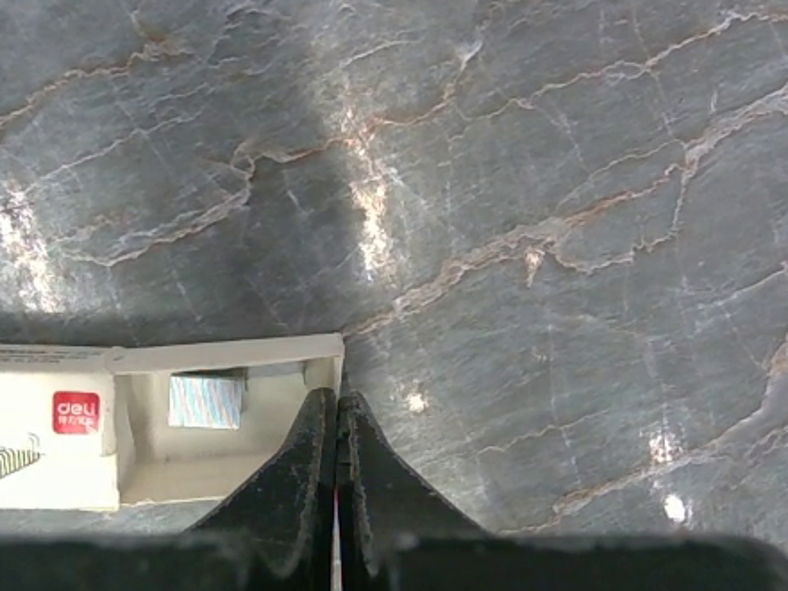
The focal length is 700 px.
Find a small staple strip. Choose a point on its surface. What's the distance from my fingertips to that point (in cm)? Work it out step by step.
Where the fingertips would meet: at (335, 410), depth ≈ 14.9 cm
Small staple strip: at (208, 400), depth ≈ 14.7 cm
Forward = object depth − fingertip depth = 14.7 − 14.9 = -0.2 cm
Right of the fingertips ≈ -2.7 cm
Down from the fingertips ≈ -0.2 cm
Distance = √(forward² + right² + down²) = √((-0.2)² + (-2.7)² + (-0.2)²) = 2.7 cm
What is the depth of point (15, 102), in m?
0.127
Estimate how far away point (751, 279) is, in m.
0.161
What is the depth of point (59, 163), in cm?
13.2
